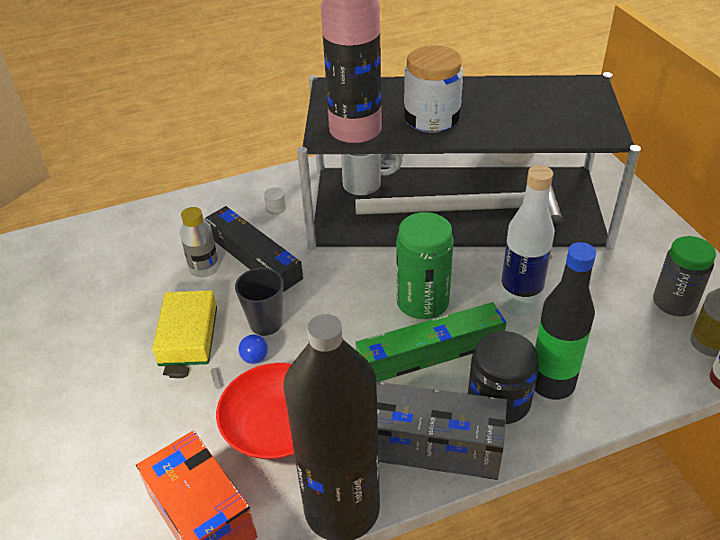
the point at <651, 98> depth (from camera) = 1406 mm.
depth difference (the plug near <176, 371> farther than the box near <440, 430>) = 154 mm.
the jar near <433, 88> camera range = 1046 mm.
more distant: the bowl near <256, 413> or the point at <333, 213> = The point at <333, 213>.
